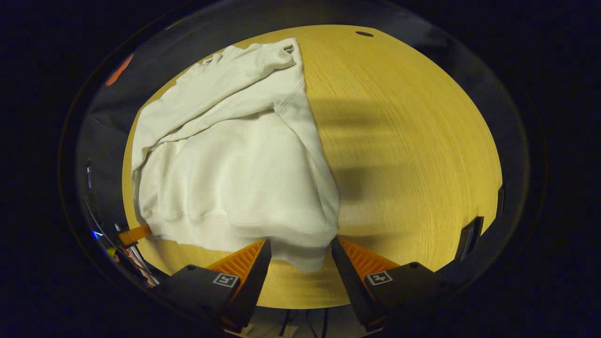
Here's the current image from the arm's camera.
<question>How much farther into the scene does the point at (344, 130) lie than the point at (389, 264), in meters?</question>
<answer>0.082 metres</answer>
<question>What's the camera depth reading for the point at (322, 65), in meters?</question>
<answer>0.185 metres</answer>
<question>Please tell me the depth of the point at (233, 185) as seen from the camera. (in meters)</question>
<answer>0.153 metres</answer>
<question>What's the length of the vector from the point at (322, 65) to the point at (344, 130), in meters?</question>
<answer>0.148 metres</answer>
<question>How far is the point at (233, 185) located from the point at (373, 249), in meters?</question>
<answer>0.173 metres</answer>
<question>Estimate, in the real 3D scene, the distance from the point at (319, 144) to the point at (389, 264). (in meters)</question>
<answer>0.137 metres</answer>
